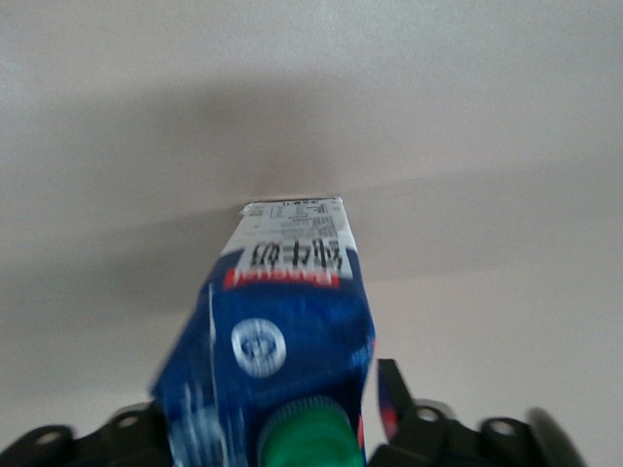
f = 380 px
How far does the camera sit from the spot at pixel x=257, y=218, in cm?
The distance from the camera to the spot at pixel x=257, y=218 is 20.9 centimetres.
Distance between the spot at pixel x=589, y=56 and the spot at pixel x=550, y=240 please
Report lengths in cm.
The distance from the spot at pixel x=589, y=56 to the spot at pixel x=550, y=240 is 13.9 centimetres.
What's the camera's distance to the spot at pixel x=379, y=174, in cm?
The spot at pixel x=379, y=174 is at a depth of 27.9 centimetres.
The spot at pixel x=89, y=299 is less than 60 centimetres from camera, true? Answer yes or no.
yes
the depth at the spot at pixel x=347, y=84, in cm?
From where the picture was taken, the spot at pixel x=347, y=84 is about 25.2 centimetres away.
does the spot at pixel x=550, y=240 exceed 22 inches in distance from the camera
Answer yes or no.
no
